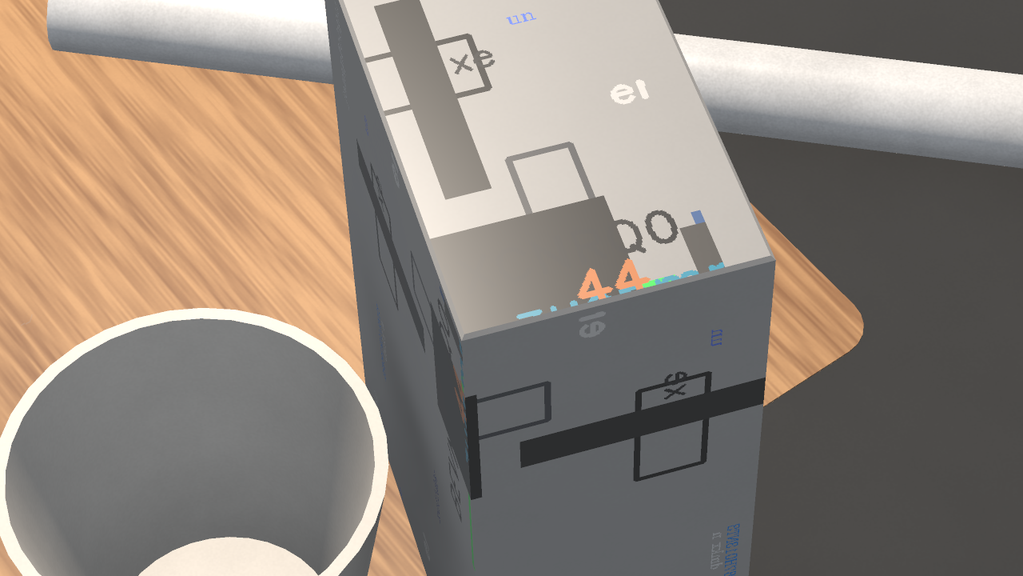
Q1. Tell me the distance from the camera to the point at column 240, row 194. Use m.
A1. 0.774

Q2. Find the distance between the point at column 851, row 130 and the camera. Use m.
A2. 0.763

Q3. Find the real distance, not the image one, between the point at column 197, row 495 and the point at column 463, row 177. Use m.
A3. 0.162

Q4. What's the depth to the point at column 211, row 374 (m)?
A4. 0.667

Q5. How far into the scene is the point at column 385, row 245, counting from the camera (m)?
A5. 0.618

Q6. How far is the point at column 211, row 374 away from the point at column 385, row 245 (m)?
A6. 0.071

